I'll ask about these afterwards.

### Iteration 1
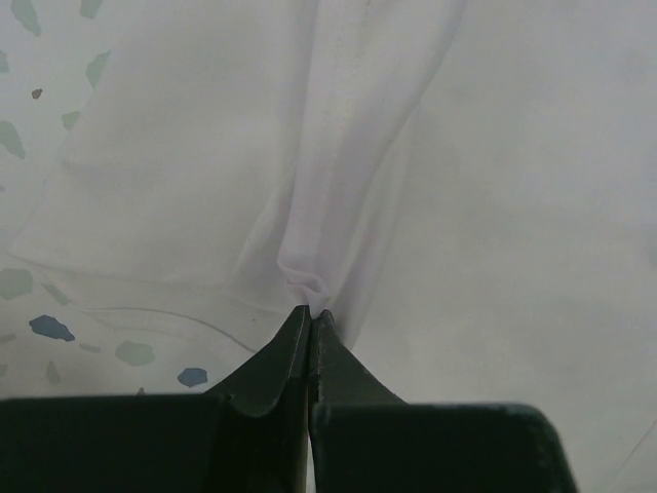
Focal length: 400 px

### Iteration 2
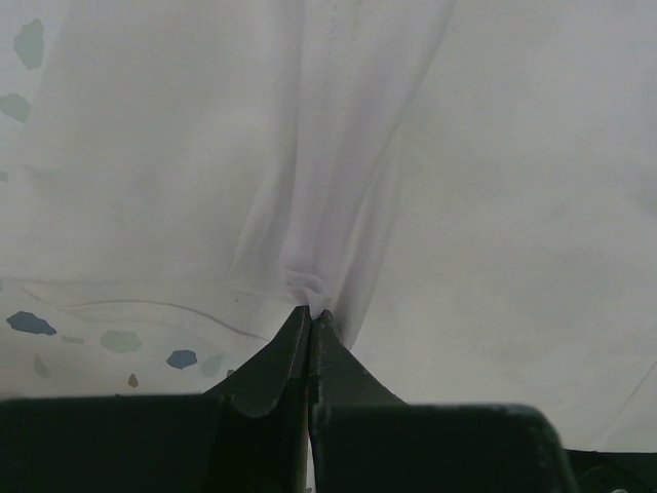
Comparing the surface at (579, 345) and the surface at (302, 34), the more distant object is the surface at (579, 345).
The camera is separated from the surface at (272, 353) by 0.098 m.

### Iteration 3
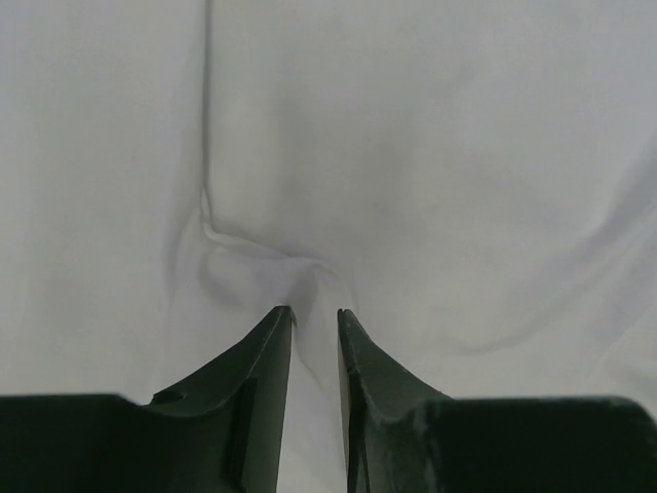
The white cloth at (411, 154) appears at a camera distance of 0.170 m.
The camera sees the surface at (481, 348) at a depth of 0.213 m.
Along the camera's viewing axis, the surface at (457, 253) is 0.190 m out.

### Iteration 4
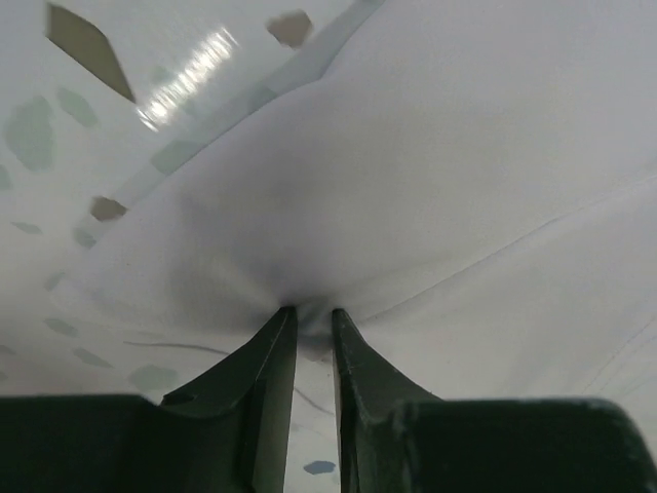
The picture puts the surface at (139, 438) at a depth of 0.033 m.
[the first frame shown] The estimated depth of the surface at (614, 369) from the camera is 0.218 m.
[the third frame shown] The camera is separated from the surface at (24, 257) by 0.162 m.
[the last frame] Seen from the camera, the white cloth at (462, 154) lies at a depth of 0.118 m.
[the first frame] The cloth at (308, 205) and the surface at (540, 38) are 0.118 m apart.
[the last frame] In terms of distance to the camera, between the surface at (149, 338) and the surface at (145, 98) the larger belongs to the surface at (149, 338).
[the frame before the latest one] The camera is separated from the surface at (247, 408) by 0.080 m.
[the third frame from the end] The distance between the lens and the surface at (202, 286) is 0.190 m.
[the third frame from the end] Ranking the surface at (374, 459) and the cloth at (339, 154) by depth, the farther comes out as the cloth at (339, 154).
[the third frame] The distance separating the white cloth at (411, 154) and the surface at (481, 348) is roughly 0.112 m.
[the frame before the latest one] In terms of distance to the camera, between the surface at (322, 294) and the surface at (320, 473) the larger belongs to the surface at (320, 473).
